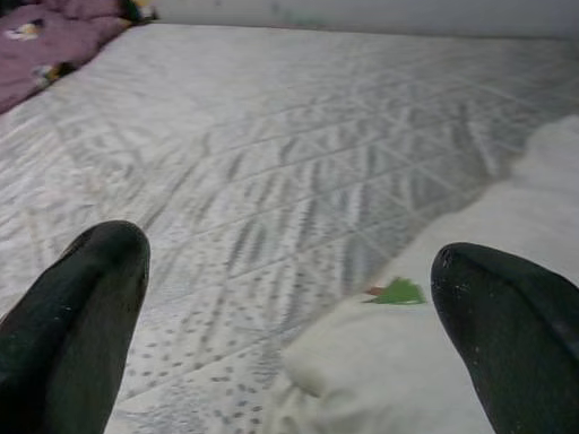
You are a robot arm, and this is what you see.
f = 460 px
**Question:** Is the surface at (85, 322) farther from the camera than the surface at (283, 229), or is it the other way around? Return JSON.
**Answer:** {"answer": "surface at (283, 229)"}

**Question:** Is the surface at (222, 217) farther from the camera than the surface at (476, 100), or is it the other way around? Return JSON.
**Answer:** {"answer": "surface at (476, 100)"}

**Question:** Is the surface at (258, 109) farther from the camera than the surface at (230, 226), or is it the other way around? Return JSON.
**Answer:** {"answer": "surface at (258, 109)"}

**Question:** Looking at this photo, what's the depth of the surface at (216, 319)? Give it in centimeters. Return JSON.
**Answer:** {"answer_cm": 48.9}

**Question:** The surface at (222, 217) and the surface at (85, 322): distance? Give it in centimeters. Return JSON.
**Answer:** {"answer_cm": 57.0}

**Question:** what is distance between the surface at (283, 229) and the surface at (476, 100)
Give it in centimeters. Return JSON.
**Answer:** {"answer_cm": 57.0}

